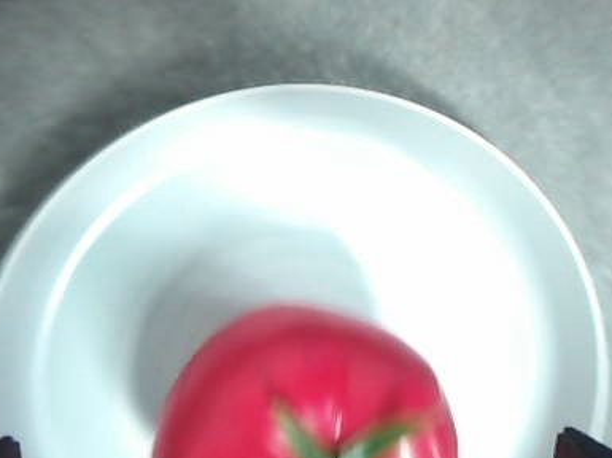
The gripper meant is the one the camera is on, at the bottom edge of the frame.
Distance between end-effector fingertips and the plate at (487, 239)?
11 centimeters.
